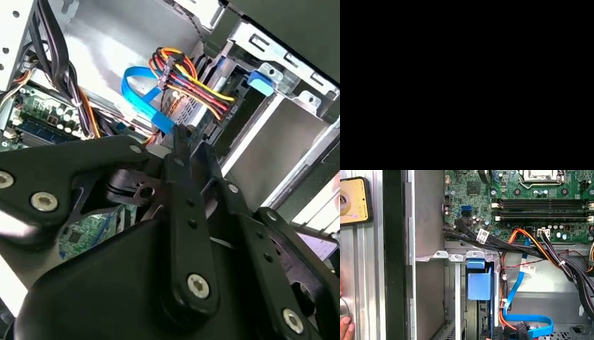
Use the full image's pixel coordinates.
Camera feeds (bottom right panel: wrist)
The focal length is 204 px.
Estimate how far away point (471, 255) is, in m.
0.19
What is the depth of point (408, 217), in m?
0.19
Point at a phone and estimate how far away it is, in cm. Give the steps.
Location: (351, 199)
Edges: (350, 177), (353, 224)
Size in the image = √((353 − 350)² + (224 − 177)²) = 47 px
Real size ≈ 8.0 cm
Distance = focal length × real size / size in the image = 204 × 8.0 / 47 = 34.7 cm
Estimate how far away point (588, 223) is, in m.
0.32
